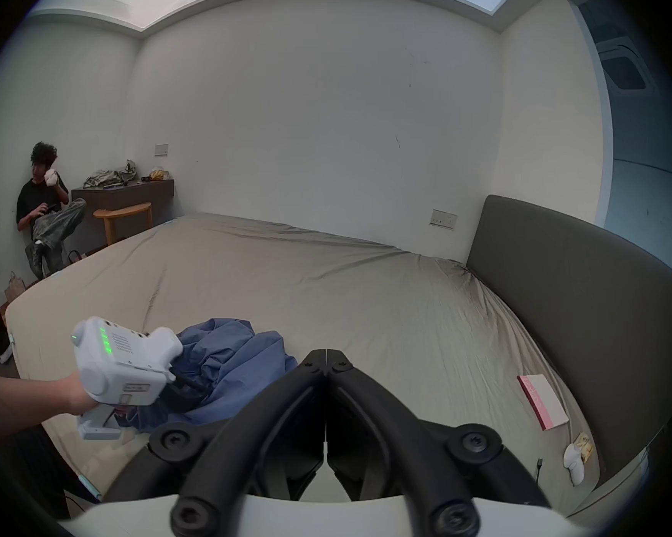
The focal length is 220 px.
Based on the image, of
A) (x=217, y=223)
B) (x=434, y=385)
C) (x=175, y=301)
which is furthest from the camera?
(x=217, y=223)

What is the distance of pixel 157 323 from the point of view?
435 millimetres

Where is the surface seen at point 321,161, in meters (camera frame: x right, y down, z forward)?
(-0.086, -0.648, 1.207)

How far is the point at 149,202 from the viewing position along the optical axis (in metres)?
1.14

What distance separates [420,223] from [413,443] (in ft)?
4.57

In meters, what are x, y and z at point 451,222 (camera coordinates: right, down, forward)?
(0.750, -0.293, 1.269)

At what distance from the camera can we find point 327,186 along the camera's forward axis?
4.160 ft

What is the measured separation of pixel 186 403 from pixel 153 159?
200.8 centimetres

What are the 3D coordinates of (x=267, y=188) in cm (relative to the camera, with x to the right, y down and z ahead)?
(-44.1, -51.9, 130.5)

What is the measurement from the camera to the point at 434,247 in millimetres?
1349

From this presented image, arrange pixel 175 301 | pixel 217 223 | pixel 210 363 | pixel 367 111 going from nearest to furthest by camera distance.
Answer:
pixel 210 363 < pixel 175 301 < pixel 367 111 < pixel 217 223

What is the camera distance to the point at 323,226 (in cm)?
137.4

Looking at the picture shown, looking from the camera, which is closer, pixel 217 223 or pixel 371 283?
pixel 371 283

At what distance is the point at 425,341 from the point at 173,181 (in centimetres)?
195.1

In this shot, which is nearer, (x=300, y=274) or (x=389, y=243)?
(x=300, y=274)

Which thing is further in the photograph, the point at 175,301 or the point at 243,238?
the point at 243,238

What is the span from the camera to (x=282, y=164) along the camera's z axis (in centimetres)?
123.4

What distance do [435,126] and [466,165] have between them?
307mm

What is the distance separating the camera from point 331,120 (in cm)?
109.8

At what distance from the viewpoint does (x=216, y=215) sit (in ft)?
4.50

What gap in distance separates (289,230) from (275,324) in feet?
2.77

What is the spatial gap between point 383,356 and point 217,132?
1623 millimetres

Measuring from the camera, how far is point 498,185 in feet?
3.49
